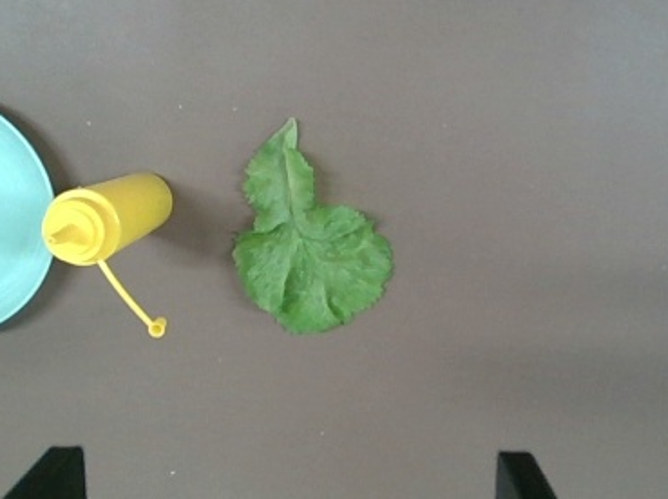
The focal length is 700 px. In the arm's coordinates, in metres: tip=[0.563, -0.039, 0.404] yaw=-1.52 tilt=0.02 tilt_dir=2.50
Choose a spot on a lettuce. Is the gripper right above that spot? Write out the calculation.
Lettuce: at (308, 250)
Where the gripper would land: (330, 223)
Error right in the image ~ -0.017 m
Error up in the image ~ -0.022 m
Image right, in the arm's axes = (cos(yaw), sin(yaw)) = (cos(-1.52), sin(-1.52)) = (0.051, -0.999)
Image up, in the arm's axes = (-sin(yaw), cos(yaw)) = (0.999, 0.051)
Move = error right * image right + error up * image up = -0.017 * (0.051, -0.999) + (-0.022) * (0.999, 0.051) = (-0.023, 0.016) m
Goal = tip + move = (0.563, -0.039) + (-0.023, 0.016) = (0.540, -0.023) m
Length of the move = sqrt((-0.023)**2 + 0.016**2) = 0.028 m
Lined up (within 0.02 m)? 0.028 >= 0.02, so no
